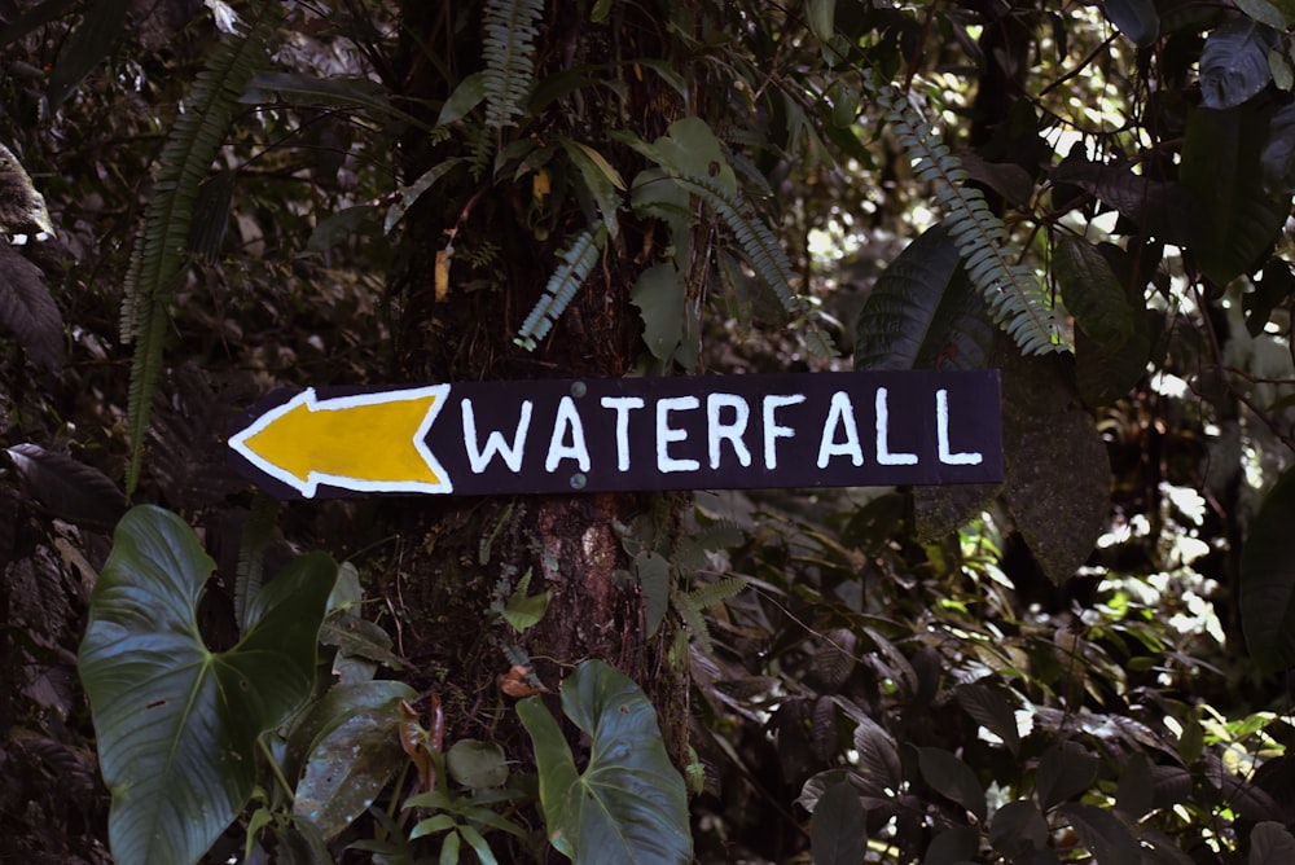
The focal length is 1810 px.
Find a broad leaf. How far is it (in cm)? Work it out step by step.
Location: (1053, 466)
Endpoints: (1032, 360), (1071, 575)
Span in the image = sqrt((1071 - 1032)^2 + (575 - 360)^2) = 219 px
True span ≈ 22.7 cm
Depth = focal length * true span / span in the image = 1810 * 22.7 / 219 = 187.6 cm
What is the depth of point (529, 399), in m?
1.57
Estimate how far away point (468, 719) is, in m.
1.58
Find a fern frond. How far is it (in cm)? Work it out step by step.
Location: (975, 229)
Endpoints: (872, 74), (1050, 351)
Span in the image = sqrt((1050 - 872)^2 + (351 - 74)^2) = 329 px
True span ≈ 28.7 cm
Depth = focal length * true span / span in the image = 1810 * 28.7 / 329 = 157.9 cm
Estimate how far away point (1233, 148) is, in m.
1.80
